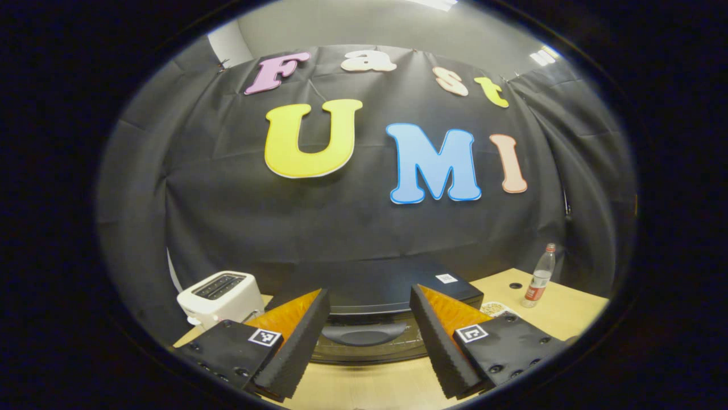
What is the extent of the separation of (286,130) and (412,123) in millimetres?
471

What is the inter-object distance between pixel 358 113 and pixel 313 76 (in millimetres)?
404

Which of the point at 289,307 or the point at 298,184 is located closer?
the point at 289,307

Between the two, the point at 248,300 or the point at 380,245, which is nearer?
the point at 248,300

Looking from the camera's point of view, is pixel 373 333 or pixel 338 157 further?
pixel 338 157

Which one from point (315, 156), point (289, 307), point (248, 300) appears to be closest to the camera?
point (289, 307)

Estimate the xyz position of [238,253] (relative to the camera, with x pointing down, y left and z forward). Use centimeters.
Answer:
(19.0, 47.3, 54.6)

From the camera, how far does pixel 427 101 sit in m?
0.636

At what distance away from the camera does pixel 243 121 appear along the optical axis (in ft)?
1.912

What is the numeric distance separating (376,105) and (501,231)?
0.778 metres

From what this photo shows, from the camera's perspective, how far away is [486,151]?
625 millimetres

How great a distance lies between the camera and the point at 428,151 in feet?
1.995

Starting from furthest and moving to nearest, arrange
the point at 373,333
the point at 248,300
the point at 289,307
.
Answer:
the point at 248,300
the point at 373,333
the point at 289,307

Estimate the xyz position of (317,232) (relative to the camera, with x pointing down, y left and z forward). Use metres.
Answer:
(0.089, 0.152, 0.570)

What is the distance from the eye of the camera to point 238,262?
0.544 m

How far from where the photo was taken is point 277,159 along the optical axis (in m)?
0.546

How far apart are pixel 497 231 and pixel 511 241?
0.110 metres

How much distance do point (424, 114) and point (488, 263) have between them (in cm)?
74.4

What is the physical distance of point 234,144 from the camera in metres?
0.564

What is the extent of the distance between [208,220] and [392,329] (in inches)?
30.37

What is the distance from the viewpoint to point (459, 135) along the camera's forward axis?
0.622 metres

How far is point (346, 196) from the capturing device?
1.922 ft

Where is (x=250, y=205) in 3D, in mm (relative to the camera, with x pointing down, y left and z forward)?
(-13, 404, 558)
